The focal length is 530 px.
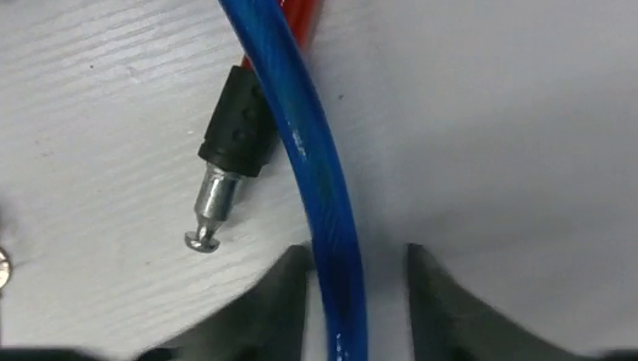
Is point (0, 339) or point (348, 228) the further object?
point (0, 339)

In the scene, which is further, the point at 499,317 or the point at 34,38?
the point at 34,38

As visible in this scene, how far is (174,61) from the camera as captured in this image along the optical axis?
147 millimetres

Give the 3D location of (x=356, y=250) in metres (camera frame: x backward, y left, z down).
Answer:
(-0.137, -0.010, 0.018)

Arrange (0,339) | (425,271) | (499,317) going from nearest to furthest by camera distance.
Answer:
(499,317)
(425,271)
(0,339)

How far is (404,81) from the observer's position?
5.63 inches

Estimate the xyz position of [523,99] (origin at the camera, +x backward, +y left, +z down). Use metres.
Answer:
(-0.141, -0.056, -0.022)

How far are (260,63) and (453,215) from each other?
6.8 centimetres

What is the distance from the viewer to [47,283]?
0.16m

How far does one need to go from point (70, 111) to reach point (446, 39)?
10.4 centimetres

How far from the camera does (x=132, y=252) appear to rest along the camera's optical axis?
15.7 centimetres

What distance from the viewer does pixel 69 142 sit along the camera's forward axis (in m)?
0.15

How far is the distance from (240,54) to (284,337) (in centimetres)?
7.8

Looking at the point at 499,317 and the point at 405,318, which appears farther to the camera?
the point at 405,318

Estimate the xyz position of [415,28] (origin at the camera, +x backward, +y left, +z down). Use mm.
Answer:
(-140, -26, -40)

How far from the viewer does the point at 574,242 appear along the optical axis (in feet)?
0.48

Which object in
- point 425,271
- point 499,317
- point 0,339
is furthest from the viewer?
point 0,339

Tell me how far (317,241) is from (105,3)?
84mm

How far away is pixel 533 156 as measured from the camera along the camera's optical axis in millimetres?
144

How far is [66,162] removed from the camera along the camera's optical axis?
0.15 m

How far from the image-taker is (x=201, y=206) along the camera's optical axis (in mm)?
142

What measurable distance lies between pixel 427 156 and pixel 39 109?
0.353 feet

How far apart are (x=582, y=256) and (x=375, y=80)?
0.08m
